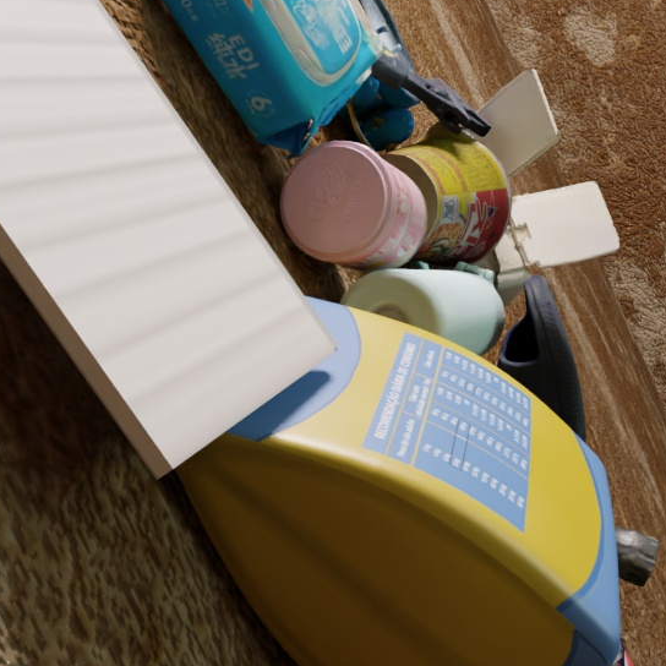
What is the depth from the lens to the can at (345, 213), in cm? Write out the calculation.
Opposite edges: (279, 204), (427, 205)
Real size across the view: about 8.5 cm
Apparent size = sqrt((427 - 279)^2 + (205 - 204)^2) = 148 px
Focal length: about 1120 px
Distance = focal length * real size / apparent size = 1120 * 8.5 / 148 = 64.3 cm
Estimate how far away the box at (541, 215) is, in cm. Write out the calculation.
Opposite edges: (520, 72), (607, 254)
Real size across the view: about 15.8 cm
Apparent size = sqrt((607 - 520)^2 + (254 - 72)^2) = 202 px
Distance = focal length * real size / apparent size = 1120 * 15.8 / 202 = 87.6 cm
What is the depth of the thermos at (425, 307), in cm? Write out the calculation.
Opposite edges: (357, 279), (502, 332)
Real size across the view: about 9.8 cm
Apparent size = sqrt((502 - 357)^2 + (332 - 279)^2) = 154 px
Distance = focal length * real size / apparent size = 1120 * 9.8 / 154 = 71.3 cm
